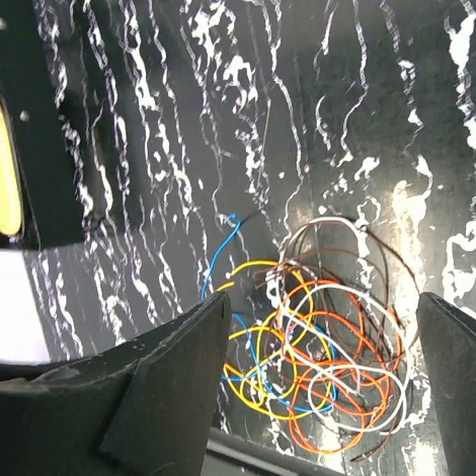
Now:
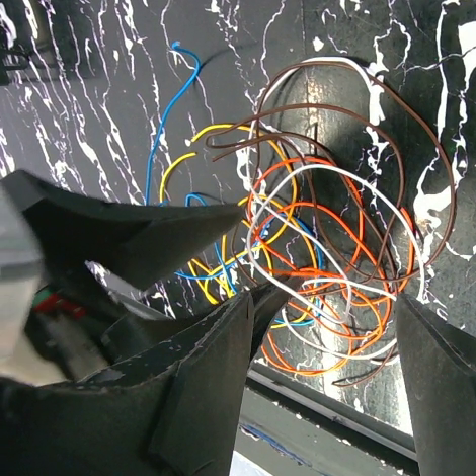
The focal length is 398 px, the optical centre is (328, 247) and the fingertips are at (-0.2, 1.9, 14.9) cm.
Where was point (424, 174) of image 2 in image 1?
[399, 285]
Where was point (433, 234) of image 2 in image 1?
[411, 325]
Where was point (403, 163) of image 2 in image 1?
[384, 279]
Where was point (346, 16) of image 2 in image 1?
[339, 195]
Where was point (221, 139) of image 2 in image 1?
[254, 272]
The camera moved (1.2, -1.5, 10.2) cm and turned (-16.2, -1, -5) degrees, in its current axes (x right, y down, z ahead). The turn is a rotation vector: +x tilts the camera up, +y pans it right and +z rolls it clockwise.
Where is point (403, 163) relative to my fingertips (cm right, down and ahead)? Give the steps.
Match in image 1: (384, 279)
Lens distortion: small
Corrected for the turn = (384, 279) rotated by (16.2, 1, 5) degrees = (394, 171)
Parallax in x = 394 - 403 = -9 px, too small to triangulate
Estimated depth ≈ 20.5 cm
Right of the camera = (x - centre x) × depth / focal length = (403 - 328) × 20.5 / 398 = 3.9 cm
Down from the camera = (y - centre y) × depth / focal length = (163 - 247) × 20.5 / 398 = -4.3 cm
Offset = (right, down, depth) - fingertips = (3.9, -4.3, 20.5) - (-0.2, 1.9, 14.9) = (4.1, -6.2, 5.6) cm
Between the fingers? no
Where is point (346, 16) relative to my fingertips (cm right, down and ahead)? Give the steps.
Match in image 1: (339, 195)
Lens distortion: small
Corrected for the turn = (339, 195) rotated by (16.2, 1, 5) degrees = (357, 74)
Parallax in y = 74 - 16 = 58 px
Pixels from centre = 74 - 247 = -173 px
Depth = (focal length × move down - pixels from centre × move ahead) / parallax = (398 × (-1.5) - (-173) × 10.2) / 58 = (-597 - (-1764.6)) / 58 = 1167.6 / 58 = 20.1 cm
Right of the camera = (x - centre x) × depth / focal length = (346 - 328) × 20.1 / 398 = 0.9 cm
Down from the camera = (y - centre y) × depth / focal length = (16 - 247) × 20.1 / 398 = -11.7 cm
Offset = (right, down, depth) - fingertips = (0.9, -11.7, 20.1) - (-0.2, 1.9, 14.9) = (1.1, -13.6, 5.2) cm
Between the fingers? no
